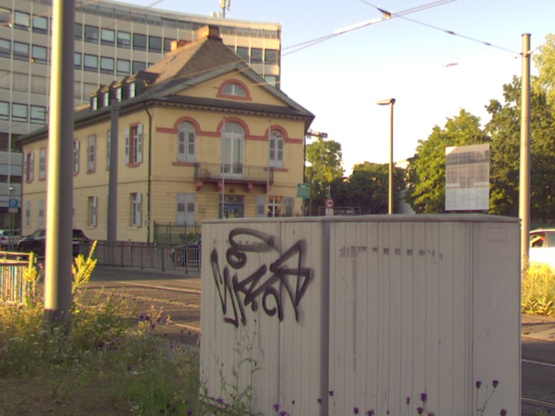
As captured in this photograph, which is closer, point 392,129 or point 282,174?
point 392,129

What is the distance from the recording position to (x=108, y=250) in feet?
81.4

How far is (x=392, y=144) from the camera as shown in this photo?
15406 millimetres

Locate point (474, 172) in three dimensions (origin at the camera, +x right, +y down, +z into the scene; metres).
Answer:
(18.51, -3.24, 55.96)

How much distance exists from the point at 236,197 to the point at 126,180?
22.9ft

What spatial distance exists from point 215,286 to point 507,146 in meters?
49.6

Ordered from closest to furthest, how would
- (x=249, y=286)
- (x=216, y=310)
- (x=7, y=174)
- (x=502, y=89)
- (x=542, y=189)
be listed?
(x=216, y=310), (x=249, y=286), (x=542, y=189), (x=502, y=89), (x=7, y=174)

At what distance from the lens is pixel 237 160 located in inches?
1763

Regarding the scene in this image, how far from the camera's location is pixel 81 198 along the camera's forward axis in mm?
46282

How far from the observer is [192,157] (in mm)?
38152

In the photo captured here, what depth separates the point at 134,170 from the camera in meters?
39.4

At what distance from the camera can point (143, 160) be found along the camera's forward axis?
38472mm

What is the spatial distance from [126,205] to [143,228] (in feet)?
9.02

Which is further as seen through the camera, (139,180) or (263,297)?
(139,180)

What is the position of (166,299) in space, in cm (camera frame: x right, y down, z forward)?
(-222, 182, 1299)

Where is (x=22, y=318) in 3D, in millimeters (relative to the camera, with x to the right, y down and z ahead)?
(-3055, 1312, 7996)

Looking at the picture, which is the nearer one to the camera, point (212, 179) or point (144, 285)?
point (144, 285)

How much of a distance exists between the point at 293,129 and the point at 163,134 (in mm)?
8191

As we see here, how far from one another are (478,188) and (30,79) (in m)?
49.0

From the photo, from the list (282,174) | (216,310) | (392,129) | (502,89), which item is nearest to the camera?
(216,310)

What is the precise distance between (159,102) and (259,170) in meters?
7.16

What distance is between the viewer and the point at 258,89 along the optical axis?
130 ft

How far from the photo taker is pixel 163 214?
123ft
